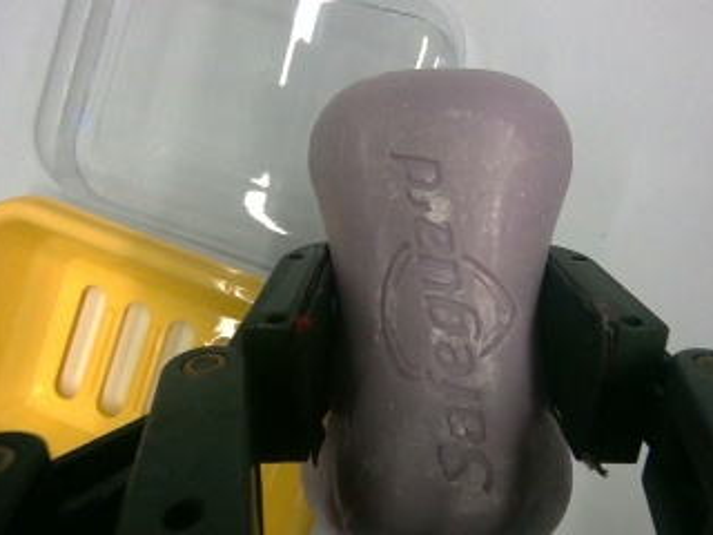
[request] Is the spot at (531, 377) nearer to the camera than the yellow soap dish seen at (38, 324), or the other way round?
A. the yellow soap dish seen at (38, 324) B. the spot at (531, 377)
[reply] B. the spot at (531, 377)
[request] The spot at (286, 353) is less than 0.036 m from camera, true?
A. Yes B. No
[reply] B. No
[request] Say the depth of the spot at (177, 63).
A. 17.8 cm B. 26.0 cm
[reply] A. 17.8 cm
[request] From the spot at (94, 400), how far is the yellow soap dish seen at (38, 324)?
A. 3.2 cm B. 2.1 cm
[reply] A. 3.2 cm
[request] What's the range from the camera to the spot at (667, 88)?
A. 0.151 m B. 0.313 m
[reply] A. 0.151 m
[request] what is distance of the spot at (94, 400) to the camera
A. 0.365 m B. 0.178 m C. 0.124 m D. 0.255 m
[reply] B. 0.178 m
